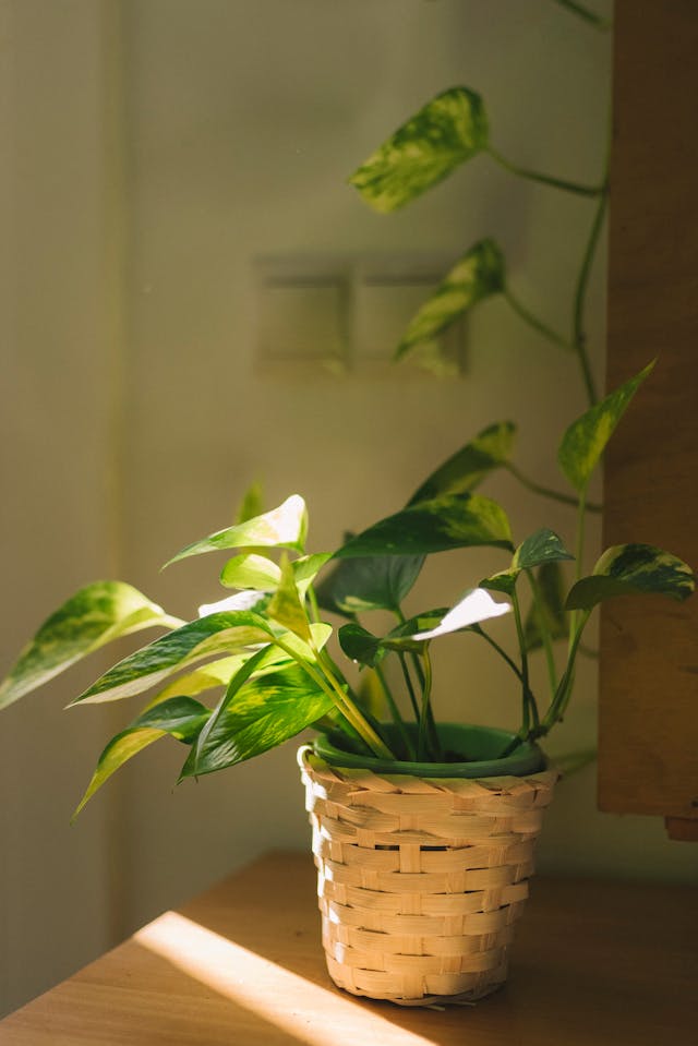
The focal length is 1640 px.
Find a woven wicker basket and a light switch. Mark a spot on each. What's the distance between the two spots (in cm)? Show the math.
Woven wicker basket: at (421, 878), depth ≈ 84.7 cm
Light switch: at (393, 325), depth ≈ 112.9 cm
Gap across the image ≈ 32.0 cm
Depth gap = 112.9 − 84.7 = 28.2 cm
Total distance = √(gap across the image² + depth gap²) = √(32.0² + 28.2²) = 42.7 cm
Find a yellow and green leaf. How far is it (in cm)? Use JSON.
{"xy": [423, 149], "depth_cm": 101.2}
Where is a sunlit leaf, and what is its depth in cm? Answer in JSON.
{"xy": [180, 652], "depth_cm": 80.2}
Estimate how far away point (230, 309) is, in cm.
116.8
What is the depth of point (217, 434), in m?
1.173
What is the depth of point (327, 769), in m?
0.862
